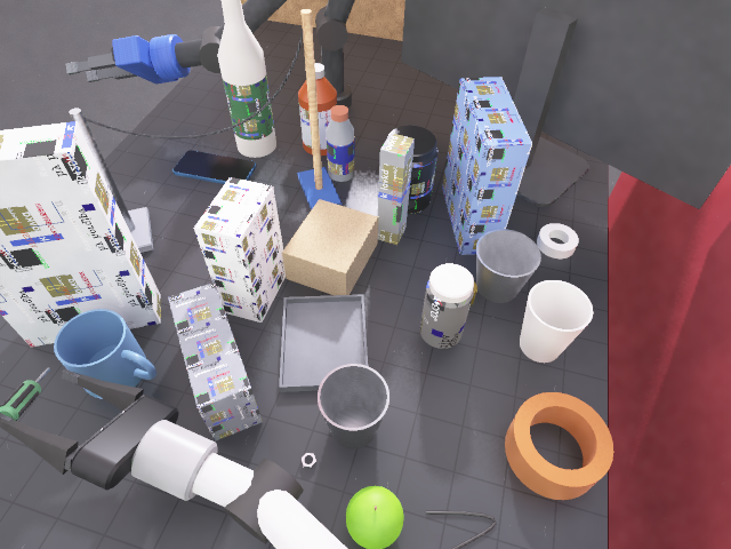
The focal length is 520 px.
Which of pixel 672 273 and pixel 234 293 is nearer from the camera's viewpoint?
pixel 234 293

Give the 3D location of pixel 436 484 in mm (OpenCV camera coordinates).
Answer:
(84, 247, 617)

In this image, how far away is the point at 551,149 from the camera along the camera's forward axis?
1008 mm

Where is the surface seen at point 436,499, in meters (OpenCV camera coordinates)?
(0.083, 0.260, 0.606)

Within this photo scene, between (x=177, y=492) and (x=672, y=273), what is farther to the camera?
(x=672, y=273)

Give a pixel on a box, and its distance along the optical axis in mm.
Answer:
[483,160], 698 mm

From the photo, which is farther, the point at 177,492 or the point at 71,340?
the point at 71,340

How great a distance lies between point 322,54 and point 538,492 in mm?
843

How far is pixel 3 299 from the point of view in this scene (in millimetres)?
647

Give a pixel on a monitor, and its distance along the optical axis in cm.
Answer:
(595, 82), 80.4 cm

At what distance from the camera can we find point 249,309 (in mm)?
738

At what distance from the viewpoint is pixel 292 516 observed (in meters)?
0.48

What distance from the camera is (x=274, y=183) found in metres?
0.95

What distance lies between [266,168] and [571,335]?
61.3cm

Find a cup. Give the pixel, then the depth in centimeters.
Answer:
(554, 311), 72.3 centimeters

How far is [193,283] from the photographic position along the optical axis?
2.636ft

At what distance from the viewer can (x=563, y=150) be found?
1.01m

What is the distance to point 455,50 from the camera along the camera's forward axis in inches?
37.69

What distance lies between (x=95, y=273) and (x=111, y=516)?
0.28 m

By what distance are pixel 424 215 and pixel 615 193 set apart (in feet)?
2.59
